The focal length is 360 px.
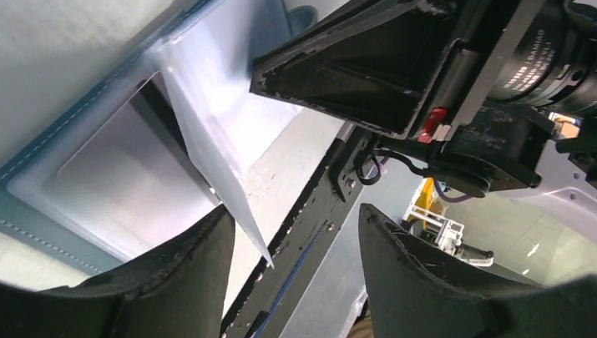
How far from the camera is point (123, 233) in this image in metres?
0.153

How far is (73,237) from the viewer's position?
145mm

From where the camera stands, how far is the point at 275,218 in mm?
289

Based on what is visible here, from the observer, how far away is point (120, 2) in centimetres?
12.6

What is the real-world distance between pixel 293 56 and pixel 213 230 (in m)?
0.097

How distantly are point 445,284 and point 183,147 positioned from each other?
0.433ft

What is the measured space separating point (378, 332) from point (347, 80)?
4.56 inches

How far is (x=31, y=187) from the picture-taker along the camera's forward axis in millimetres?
123

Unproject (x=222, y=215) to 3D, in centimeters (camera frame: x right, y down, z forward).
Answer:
(-2.6, 1.6, 12.4)

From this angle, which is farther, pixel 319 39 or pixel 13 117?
pixel 319 39

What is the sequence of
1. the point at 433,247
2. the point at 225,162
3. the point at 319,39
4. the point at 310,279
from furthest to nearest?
the point at 310,279 → the point at 225,162 → the point at 319,39 → the point at 433,247

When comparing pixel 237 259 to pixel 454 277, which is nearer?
pixel 454 277

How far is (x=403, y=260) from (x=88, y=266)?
13.8 cm

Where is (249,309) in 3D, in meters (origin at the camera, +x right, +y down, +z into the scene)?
(-0.042, 0.120, 0.308)

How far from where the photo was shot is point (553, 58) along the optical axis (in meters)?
0.167

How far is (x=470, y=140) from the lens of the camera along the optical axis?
31.1 centimetres

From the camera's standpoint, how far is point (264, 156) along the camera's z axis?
24.1 centimetres

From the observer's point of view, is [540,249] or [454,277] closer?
[454,277]

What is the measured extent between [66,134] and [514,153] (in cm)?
32.0

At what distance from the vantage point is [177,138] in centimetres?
16.0

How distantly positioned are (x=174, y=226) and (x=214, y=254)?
7.7cm

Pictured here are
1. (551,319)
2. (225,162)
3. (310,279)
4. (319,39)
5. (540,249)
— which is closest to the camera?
(551,319)

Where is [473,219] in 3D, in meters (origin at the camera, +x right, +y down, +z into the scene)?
(2.258, 0.646, 4.602)
